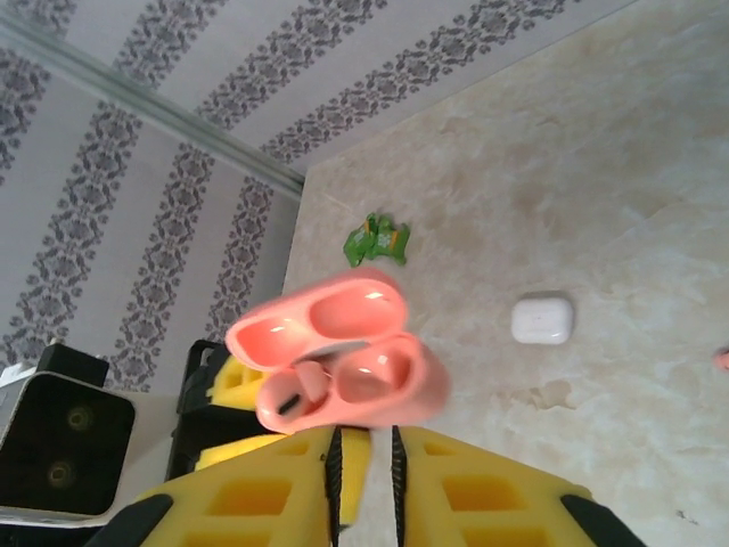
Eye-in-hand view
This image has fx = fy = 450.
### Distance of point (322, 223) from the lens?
80.8 centimetres

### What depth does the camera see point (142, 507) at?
6.1 centimetres

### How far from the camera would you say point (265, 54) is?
63.9 centimetres

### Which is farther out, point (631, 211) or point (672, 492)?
Point (631, 211)

